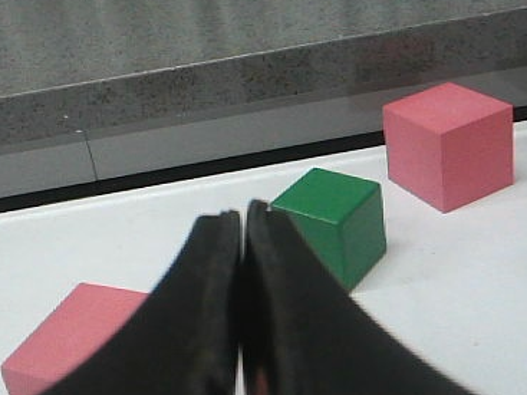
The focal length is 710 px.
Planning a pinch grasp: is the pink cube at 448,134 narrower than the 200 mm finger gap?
yes
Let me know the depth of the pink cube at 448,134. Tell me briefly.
The pink cube at 448,134 is at a depth of 0.445 m.
